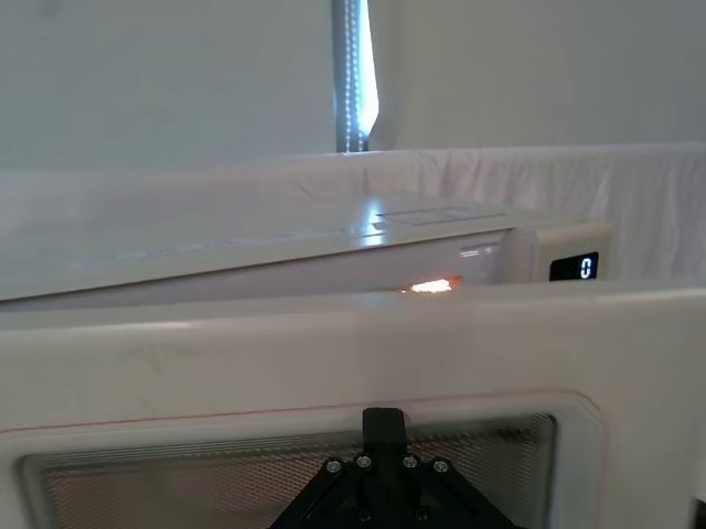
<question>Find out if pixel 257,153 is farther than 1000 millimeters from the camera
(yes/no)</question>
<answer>No</answer>
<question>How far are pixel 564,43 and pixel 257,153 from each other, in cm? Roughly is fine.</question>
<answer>72 centimeters</answer>
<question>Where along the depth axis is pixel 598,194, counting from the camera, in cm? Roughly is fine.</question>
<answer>81 centimeters</answer>
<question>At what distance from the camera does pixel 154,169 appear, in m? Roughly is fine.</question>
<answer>0.49 meters</answer>
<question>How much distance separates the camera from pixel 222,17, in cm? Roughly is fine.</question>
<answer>70 centimeters</answer>
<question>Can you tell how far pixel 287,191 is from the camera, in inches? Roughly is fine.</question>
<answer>22 inches</answer>
